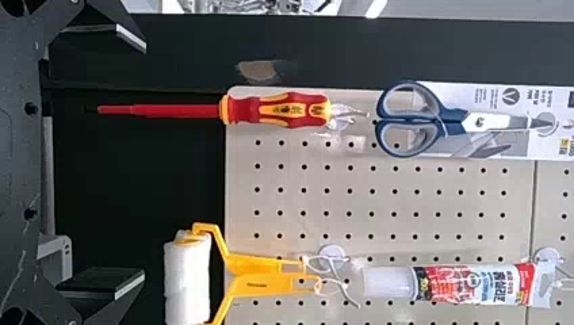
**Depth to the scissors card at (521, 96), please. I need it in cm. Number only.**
27.7

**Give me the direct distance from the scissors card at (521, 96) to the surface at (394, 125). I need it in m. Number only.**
0.130

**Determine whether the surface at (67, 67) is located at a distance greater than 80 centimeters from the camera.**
No.

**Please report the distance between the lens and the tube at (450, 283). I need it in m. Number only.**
0.301

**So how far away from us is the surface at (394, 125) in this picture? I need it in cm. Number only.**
26.7

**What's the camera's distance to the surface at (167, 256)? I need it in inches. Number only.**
11.3

